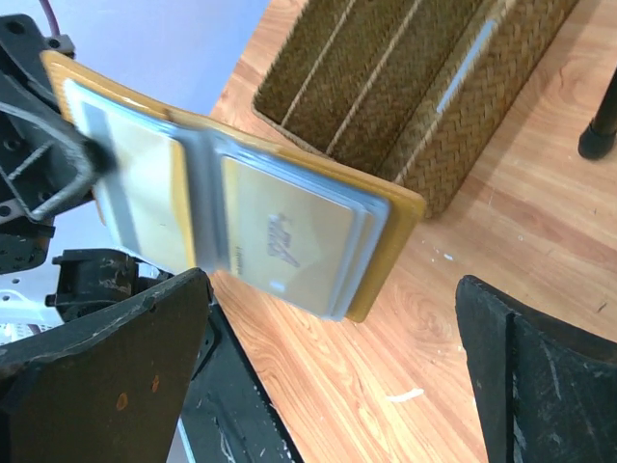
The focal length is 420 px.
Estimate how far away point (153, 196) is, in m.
0.178
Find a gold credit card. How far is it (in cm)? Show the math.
Position in the image: (290, 226)
Endpoints: (226, 215), (342, 264)
Size in pixels = √((342 − 226)² + (264 − 215)²) = 126 px
Real size ≈ 5.5 cm
Depth = focal length × real size ÷ size in pixels = 420 × 5.5 ÷ 126 = 18.3 cm
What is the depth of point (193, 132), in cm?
15.2
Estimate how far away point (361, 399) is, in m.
0.325
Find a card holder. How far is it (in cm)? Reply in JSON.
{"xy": [245, 207], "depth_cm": 17.1}
